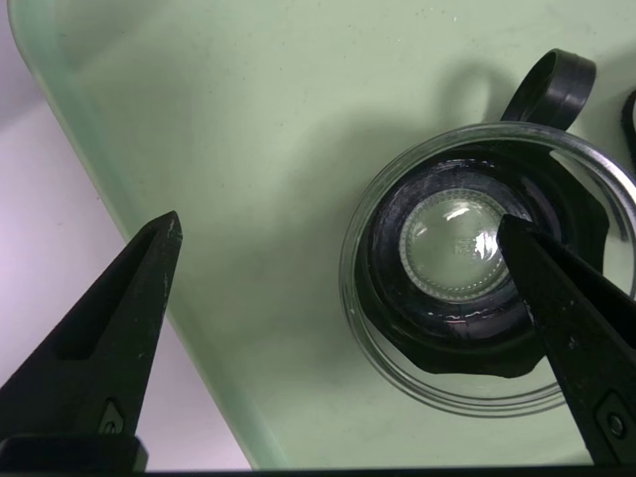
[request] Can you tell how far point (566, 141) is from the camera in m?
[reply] Approximately 0.100 m.
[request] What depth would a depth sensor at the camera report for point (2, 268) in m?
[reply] Approximately 0.182 m.
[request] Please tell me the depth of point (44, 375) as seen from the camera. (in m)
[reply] Approximately 0.069 m.
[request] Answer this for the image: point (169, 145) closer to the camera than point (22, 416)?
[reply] No.
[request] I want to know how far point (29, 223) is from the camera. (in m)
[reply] Approximately 0.177 m.
